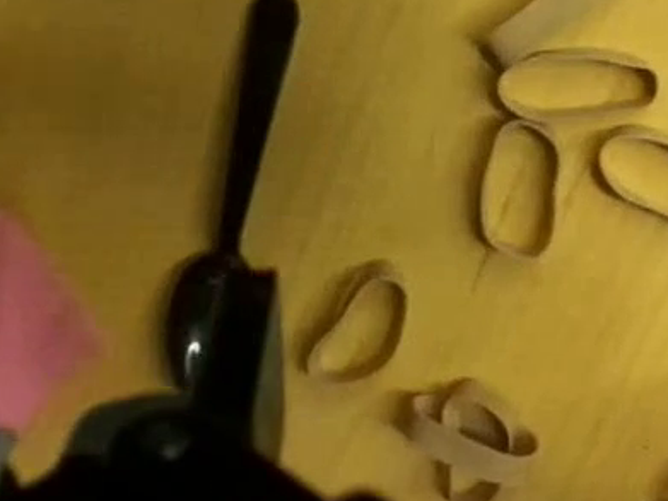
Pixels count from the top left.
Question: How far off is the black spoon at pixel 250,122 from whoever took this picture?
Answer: The range from the camera to the black spoon at pixel 250,122 is 44.9 centimetres.

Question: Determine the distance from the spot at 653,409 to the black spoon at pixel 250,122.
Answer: The black spoon at pixel 250,122 lies at a distance from the spot at 653,409 of about 18.2 centimetres.

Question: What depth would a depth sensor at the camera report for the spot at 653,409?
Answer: Relative to the camera, the spot at 653,409 sits at a depth of 46.1 centimetres.

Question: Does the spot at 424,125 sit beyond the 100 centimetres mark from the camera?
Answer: No.

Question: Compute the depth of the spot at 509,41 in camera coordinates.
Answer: Measured from the camera, the spot at 509,41 is 41.7 centimetres away.

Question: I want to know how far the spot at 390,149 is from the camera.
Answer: Measured from the camera, the spot at 390,149 is 44.6 centimetres away.

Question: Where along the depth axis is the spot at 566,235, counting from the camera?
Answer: Seen from the camera, the spot at 566,235 lies at a depth of 44.4 centimetres.

